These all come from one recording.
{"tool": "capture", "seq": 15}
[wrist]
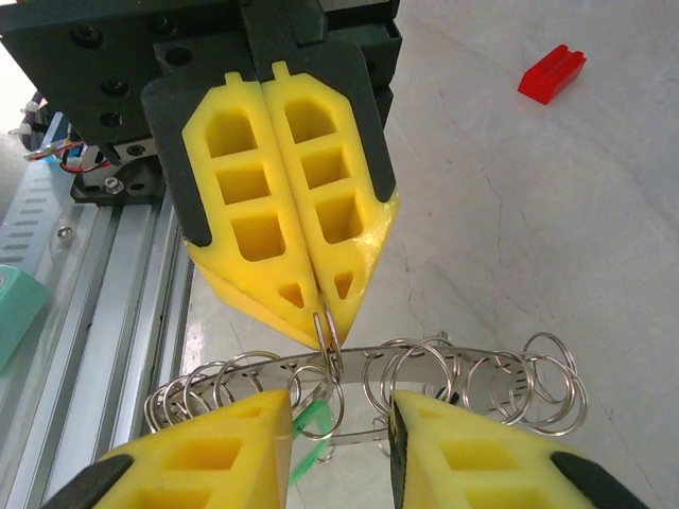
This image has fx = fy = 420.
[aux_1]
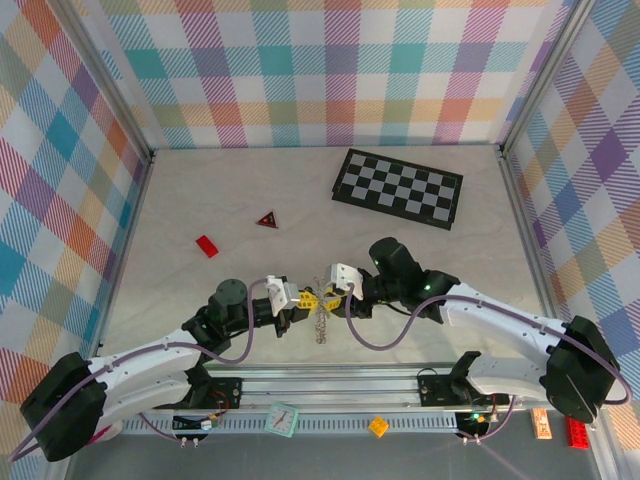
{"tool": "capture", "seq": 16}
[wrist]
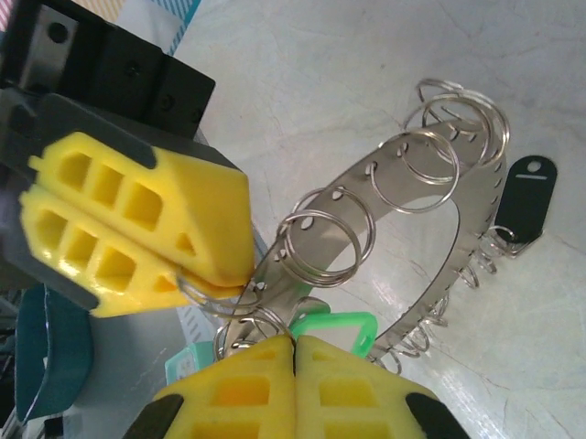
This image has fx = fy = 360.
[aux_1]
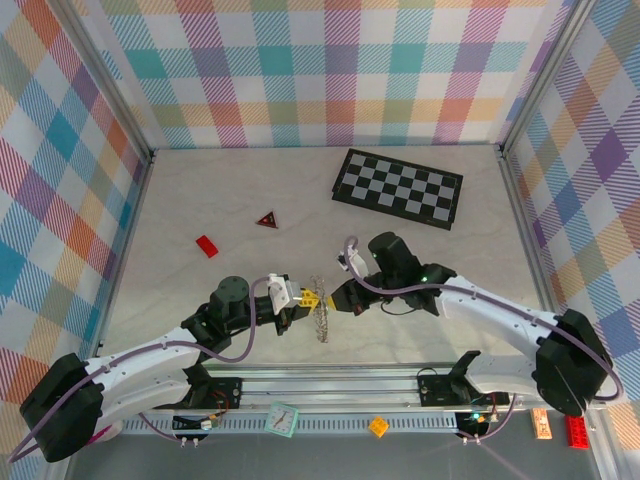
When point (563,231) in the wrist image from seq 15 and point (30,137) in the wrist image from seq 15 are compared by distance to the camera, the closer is point (563,231) in the wrist image from seq 15.
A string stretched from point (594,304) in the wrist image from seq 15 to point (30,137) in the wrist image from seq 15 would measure 469 mm.
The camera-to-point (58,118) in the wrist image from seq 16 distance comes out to 97 mm.
